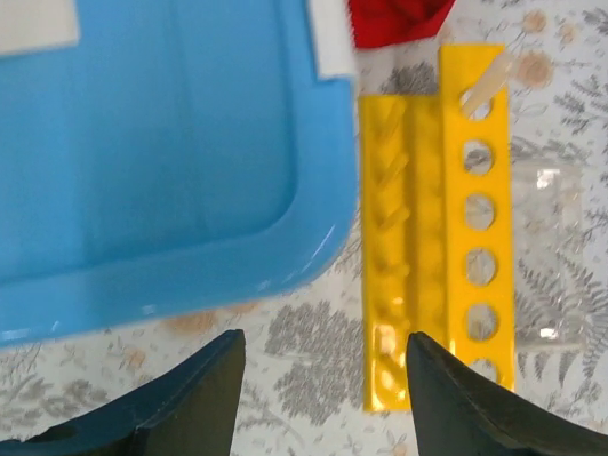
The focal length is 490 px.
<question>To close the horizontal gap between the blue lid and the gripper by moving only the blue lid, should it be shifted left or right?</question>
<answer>right</answer>
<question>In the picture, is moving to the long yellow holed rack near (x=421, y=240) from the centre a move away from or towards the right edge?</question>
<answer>towards</answer>
